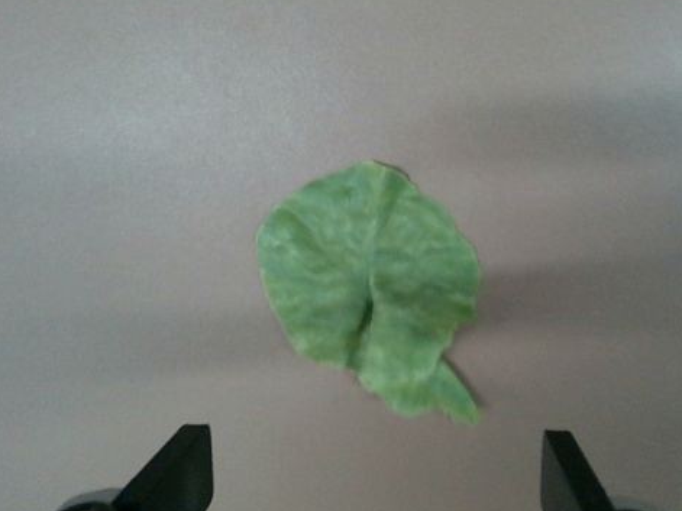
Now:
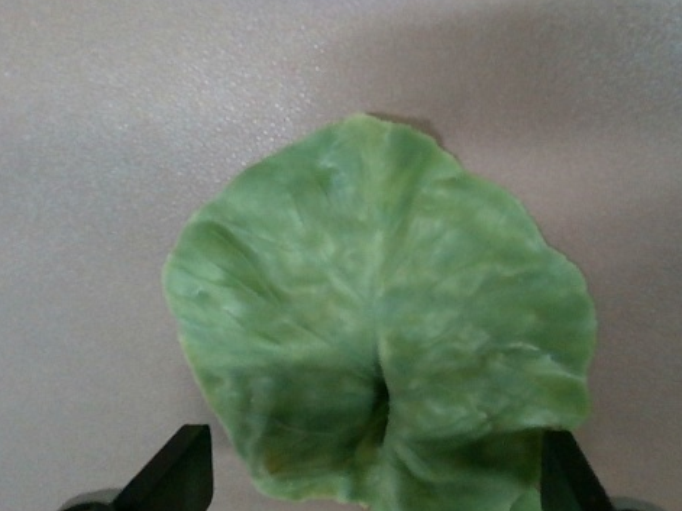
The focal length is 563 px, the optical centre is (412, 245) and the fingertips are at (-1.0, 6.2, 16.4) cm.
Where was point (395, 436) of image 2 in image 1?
[374, 323]
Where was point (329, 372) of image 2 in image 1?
[342, 291]
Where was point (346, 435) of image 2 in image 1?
[348, 326]
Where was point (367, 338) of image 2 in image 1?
[363, 273]
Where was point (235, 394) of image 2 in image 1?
[287, 303]
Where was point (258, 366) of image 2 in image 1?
[304, 286]
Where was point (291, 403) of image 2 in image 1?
[320, 307]
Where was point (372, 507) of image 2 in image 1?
[358, 363]
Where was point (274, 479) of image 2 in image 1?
[308, 345]
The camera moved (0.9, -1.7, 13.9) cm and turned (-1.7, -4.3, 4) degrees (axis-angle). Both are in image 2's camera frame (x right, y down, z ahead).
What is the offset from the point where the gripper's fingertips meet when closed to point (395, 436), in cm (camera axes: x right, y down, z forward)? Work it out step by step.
In image 1: (374, 323)
Lens distortion: small
With the camera's turn undone = (374, 323) rotated by (1.7, 4.3, -4) degrees = (421, 307)
Disparity in y = 307 - 436 = -129 px
Pixels from centre = 307 - 245 = 62 px
Depth = (focal length * move down - pixels from centre * move ahead) / disparity = (563 * (-1.7) - 62 * 13.9) / (-129) = (-957.1 - 861.8) / (-129) = -1818.9 / (-129) = 14.1 cm
Right of the camera = (x - centre x) * depth / focal length = (395 - 412) * 14.1 / 563 = -0.4 cm
Down from the camera = (y - centre y) * depth / focal length = (436 - 245) * 14.1 / 563 = 4.8 cm
From the fingertips = (right, down, depth) - fingertips = (-0.4, 4.8, 14.1) - (-1.0, 6.2, 16.4) = (0.6, -1.4, -2.3) cm
If I closed now, would that point be between the fingertips? maybe
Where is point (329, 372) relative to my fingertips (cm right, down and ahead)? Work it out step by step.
In image 1: (342, 291)
Lens distortion: small
With the camera's turn undone = (342, 291) rotated by (1.7, 4.3, -4) degrees = (387, 277)
Disparity in y = 277 - 372 = -95 px
Pixels from centre = 277 - 245 = 32 px
Depth = (focal length * move down - pixels from centre * move ahead) / disparity = (563 * (-1.7) - 32 * 13.9) / (-95) = (-957.1 - 444.8) / (-95) = -1401.9 / (-95) = 14.8 cm
Right of the camera = (x - centre x) * depth / focal length = (329 - 412) * 14.8 / 563 = -2.2 cm
Down from the camera = (y - centre y) * depth / focal length = (372 - 245) * 14.8 / 563 = 3.3 cm
From the fingertips = (right, down, depth) - fingertips = (-2.2, 3.3, 14.8) - (-1.0, 6.2, 16.4) = (-1.2, -2.9, -1.6) cm
If I closed now, would that point be between the fingertips? no
